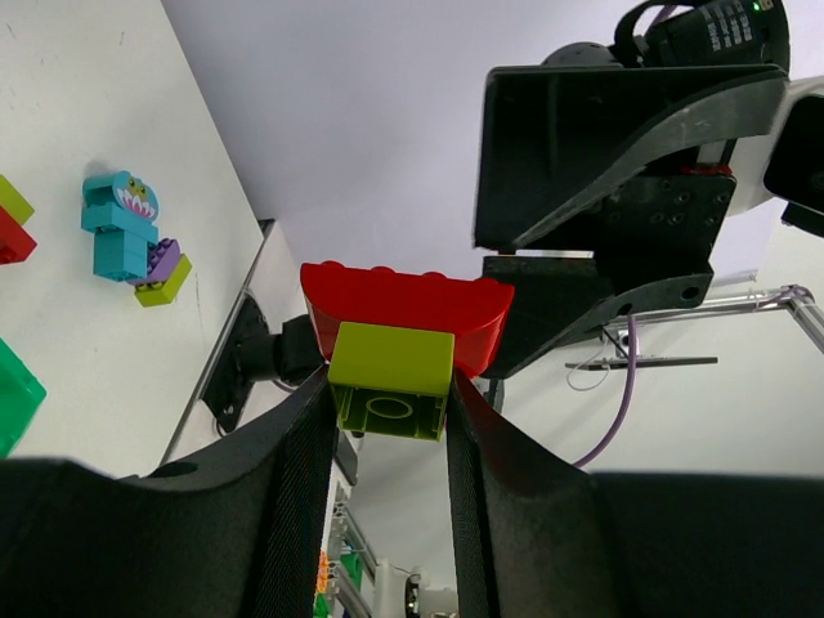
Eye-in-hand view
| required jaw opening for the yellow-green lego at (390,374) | 3.1 cm |
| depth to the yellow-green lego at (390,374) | 12.9 cm |
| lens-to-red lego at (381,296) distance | 14.4 cm |
